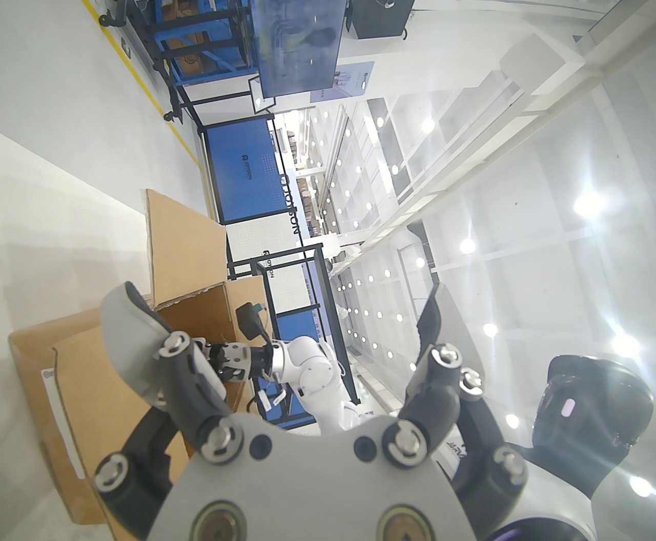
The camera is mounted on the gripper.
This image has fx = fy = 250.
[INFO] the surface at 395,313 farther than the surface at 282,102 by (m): 3.01
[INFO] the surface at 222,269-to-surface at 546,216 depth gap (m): 3.11
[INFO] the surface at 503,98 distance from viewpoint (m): 3.58
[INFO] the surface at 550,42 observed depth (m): 2.87
